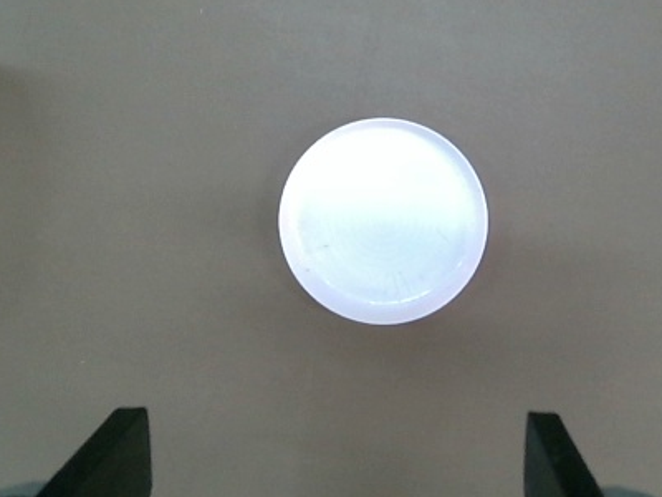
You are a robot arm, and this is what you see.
The z-distance from the camera to the pale pink plate at column 383, row 221 is 0.58m.
The spot at pixel column 601, row 302 sits 0.58m from the camera.
Weighing the spot at pixel column 568, row 479 against the spot at pixel column 239, row 151 for camera distance, the nearer is the spot at pixel column 568, row 479.
The spot at pixel column 70, row 130 sits 0.60m from the camera.
The depth of the spot at pixel column 27, row 347 is 0.65m.
Relative to the camera, the spot at pixel column 657, row 352 sits at a depth of 0.58m.
The camera depth at the spot at pixel column 156, row 345 is 0.63m.
